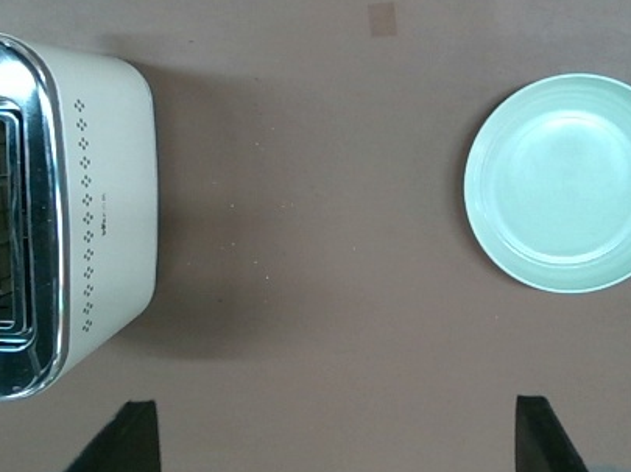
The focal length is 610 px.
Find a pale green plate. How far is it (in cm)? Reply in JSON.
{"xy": [577, 165], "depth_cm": 55.6}
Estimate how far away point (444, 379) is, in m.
0.587
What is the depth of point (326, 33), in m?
0.552
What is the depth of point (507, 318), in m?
0.579
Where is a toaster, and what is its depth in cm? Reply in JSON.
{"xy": [39, 131], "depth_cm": 38.3}
